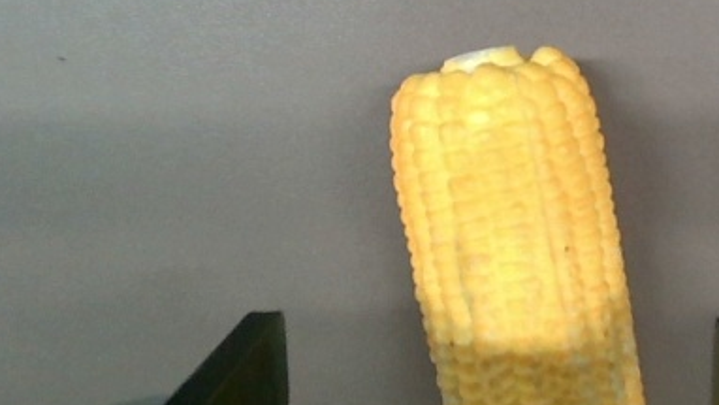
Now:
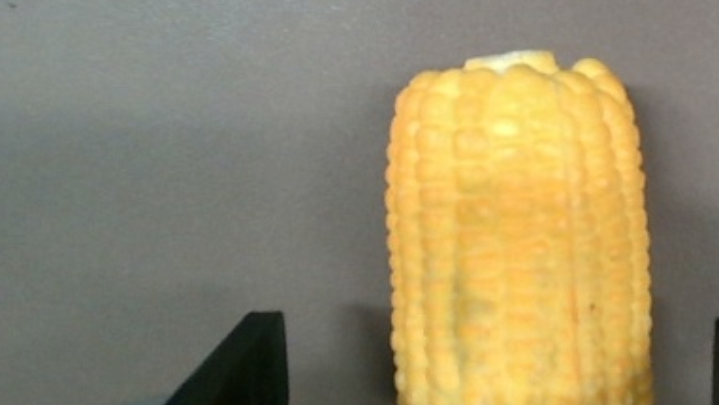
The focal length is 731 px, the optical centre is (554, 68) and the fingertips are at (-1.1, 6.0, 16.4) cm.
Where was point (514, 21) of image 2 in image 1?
[485, 18]
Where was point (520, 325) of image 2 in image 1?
[511, 269]
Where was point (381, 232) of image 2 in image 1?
[394, 209]
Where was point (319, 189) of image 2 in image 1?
[339, 179]
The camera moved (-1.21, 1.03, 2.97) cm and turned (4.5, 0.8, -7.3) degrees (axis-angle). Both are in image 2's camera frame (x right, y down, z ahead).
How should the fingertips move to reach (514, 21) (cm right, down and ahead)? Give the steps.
Same point in image 1: (485, 18)
Lens distortion: small
Without the rotation = (485, 18) rotated by (-4.5, -0.8, 7.3) degrees = (478, 66)
Shift in y = 66 - 21 = 45 px
Pixels from centre = 66 - 68 = -2 px
Depth = (focal length * move down - pixels from centre * move ahead) / shift = (731 * 1.03 - (-2) * 2.97) / 45 = (752.93 - (-5.94)) / 45 = 758.87 / 45 = 16.9 cm
Right of the camera = (x - centre x) * depth / focal length = (514 - 554) * 16.9 / 731 = -0.9 cm
Down from the camera = (y - centre y) * depth / focal length = (21 - 68) * 16.9 / 731 = -1.1 cm
From the fingertips = (right, down, depth) - fingertips = (-0.9, -1.1, 16.9) - (-1.1, 6.0, 16.4) = (0.2, -7.1, 0.5) cm
Would closing now pinch that exact spot? no
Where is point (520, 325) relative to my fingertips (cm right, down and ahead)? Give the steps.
Same point in image 1: (511, 269)
Lens distortion: small
Without the rotation = (511, 269) rotated by (-4.5, -0.8, 7.3) degrees = (470, 324)
Shift in x = 470 - 520 = -50 px
Pixels from centre = 470 - 554 = -84 px
Depth = (focal length * move right - pixels from centre * move ahead) / shift = (731 * (-1.21) - (-84) * 2.97) / (-50) = (-884.51 - (-249.48)) / (-50) = -635.03 / (-50) = 12.7 cm
Right of the camera = (x - centre x) * depth / focal length = (520 - 554) * 12.7 / 731 = -0.6 cm
Down from the camera = (y - centre y) * depth / focal length = (325 - 68) * 12.7 / 731 = 4.5 cm
From the fingertips = (right, down, depth) - fingertips = (-0.6, 4.5, 12.7) - (-1.1, 6.0, 16.4) = (0.5, -1.5, -3.7) cm
Would closing now pinch that exact spot? no
